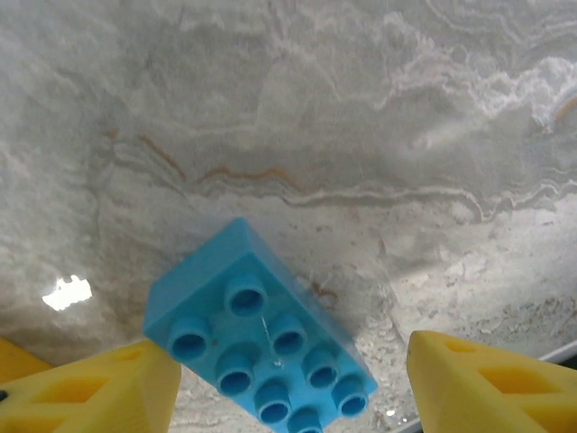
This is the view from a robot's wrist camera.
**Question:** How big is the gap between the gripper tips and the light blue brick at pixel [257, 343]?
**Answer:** 1.2 centimeters

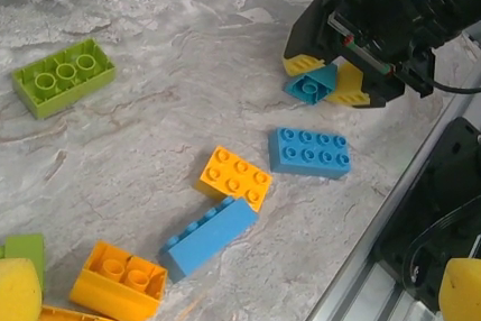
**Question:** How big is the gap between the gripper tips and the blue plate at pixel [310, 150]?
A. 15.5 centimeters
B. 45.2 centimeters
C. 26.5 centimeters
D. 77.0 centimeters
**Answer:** C

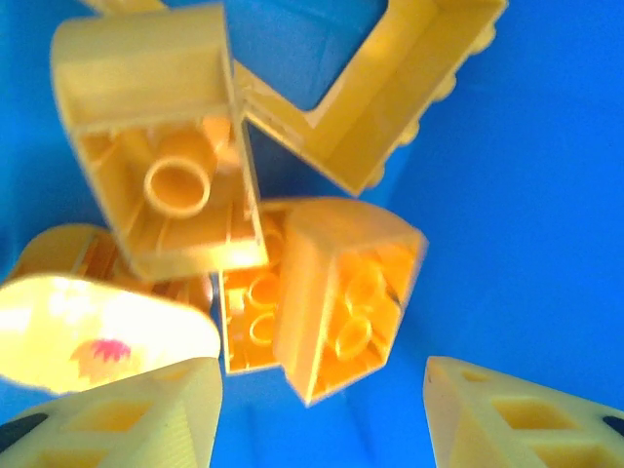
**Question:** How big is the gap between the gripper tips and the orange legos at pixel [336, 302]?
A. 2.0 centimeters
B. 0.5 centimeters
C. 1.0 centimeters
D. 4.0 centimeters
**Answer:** A

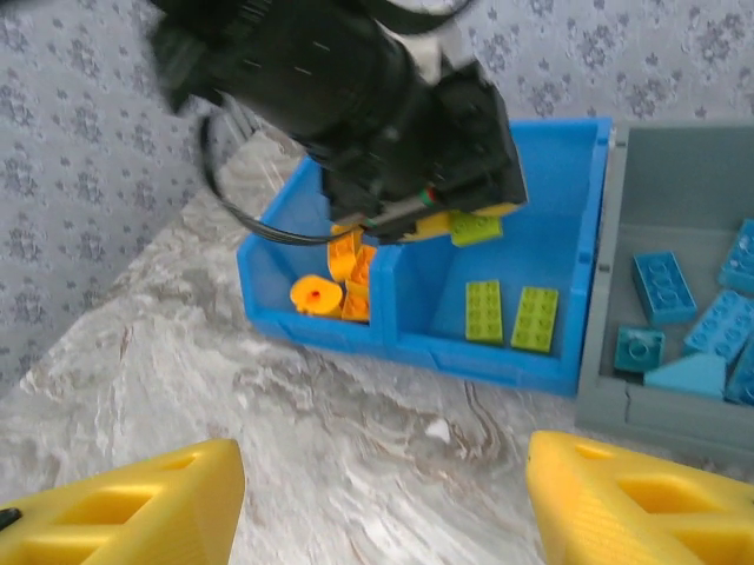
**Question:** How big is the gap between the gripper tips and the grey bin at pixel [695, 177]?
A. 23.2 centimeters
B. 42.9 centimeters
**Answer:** B

